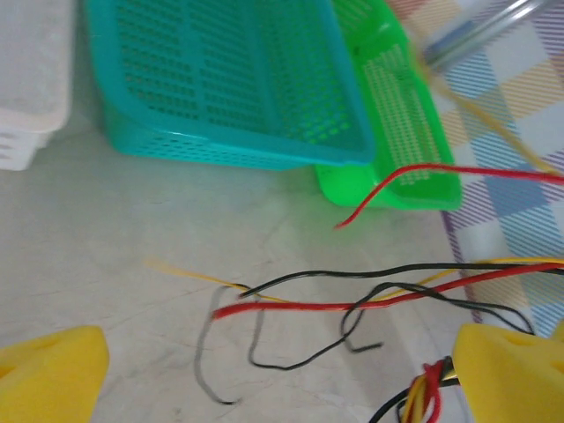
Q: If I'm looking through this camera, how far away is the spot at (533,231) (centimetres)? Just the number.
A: 64.6
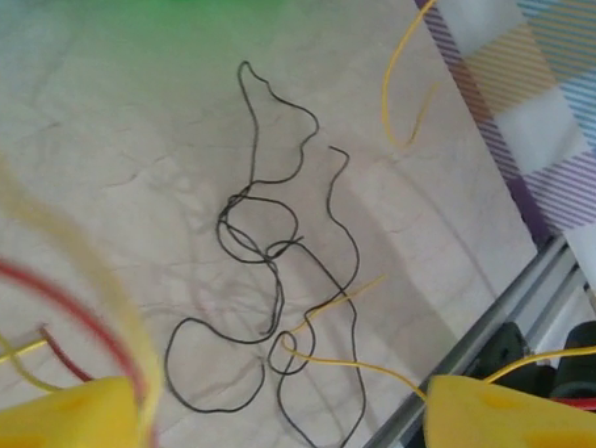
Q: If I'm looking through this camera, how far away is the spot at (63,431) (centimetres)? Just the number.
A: 7.0
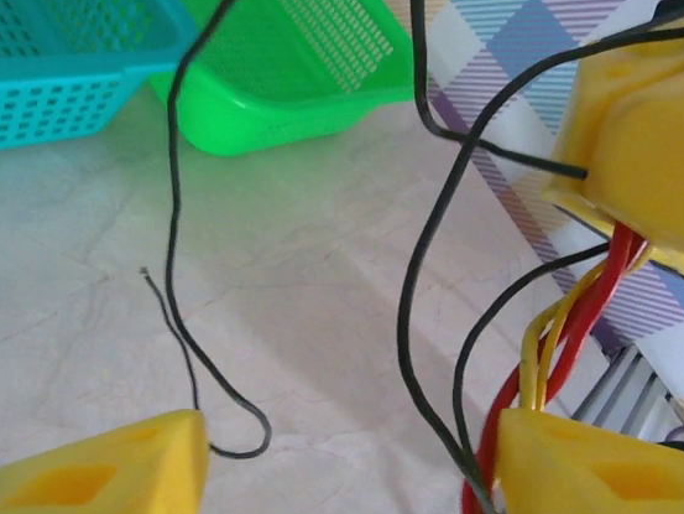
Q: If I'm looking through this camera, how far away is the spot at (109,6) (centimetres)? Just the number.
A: 31.5
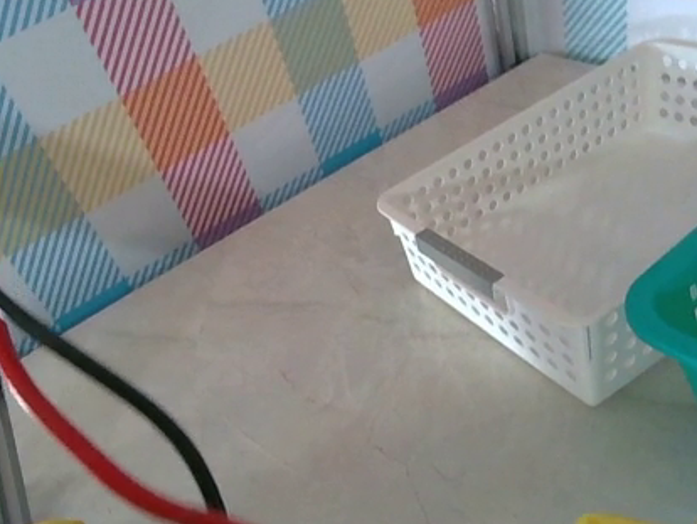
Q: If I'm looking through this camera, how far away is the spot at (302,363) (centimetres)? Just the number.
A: 51.1
